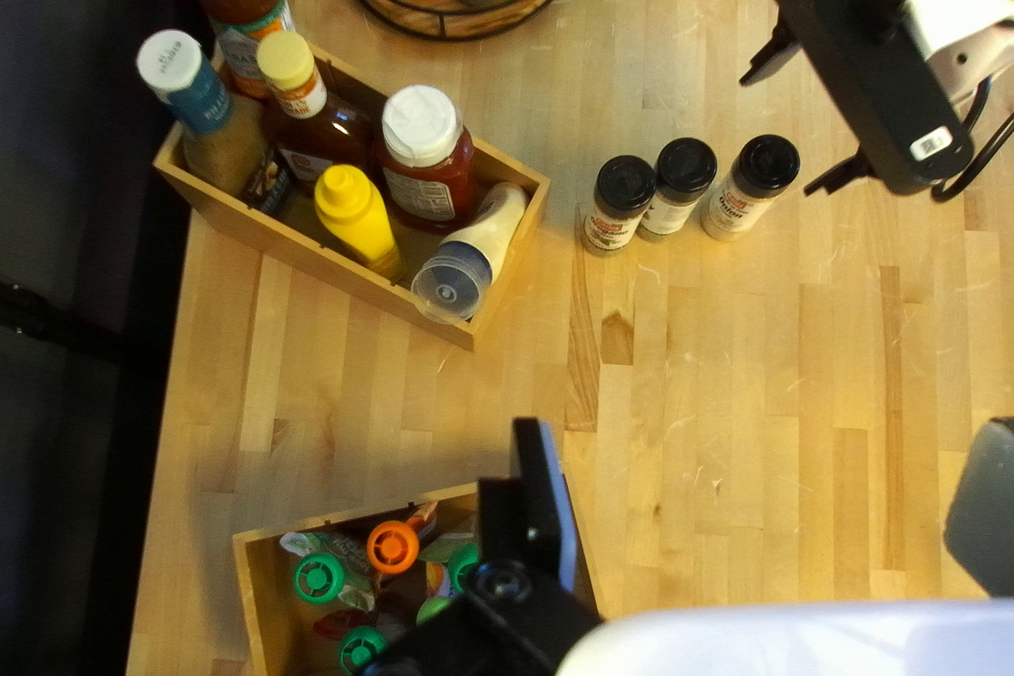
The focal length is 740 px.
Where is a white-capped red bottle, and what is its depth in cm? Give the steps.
Pixel: (428, 163)
Opposite edges: (380, 158), (472, 158)
Apparent size = 472 - 380 = 92 px
Real size: about 6.8 cm
Distance from the camera = focal length * real size / apparent size = 740 * 6.8 / 92 = 54.7 cm
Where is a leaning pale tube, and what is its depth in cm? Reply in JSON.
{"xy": [494, 226], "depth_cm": 56.8}
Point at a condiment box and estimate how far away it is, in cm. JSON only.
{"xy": [258, 232], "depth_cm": 60.7}
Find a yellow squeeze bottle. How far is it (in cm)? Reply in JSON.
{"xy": [354, 211], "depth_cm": 52.3}
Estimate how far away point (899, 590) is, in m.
0.60
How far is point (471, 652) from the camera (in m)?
0.10
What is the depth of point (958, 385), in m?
0.62
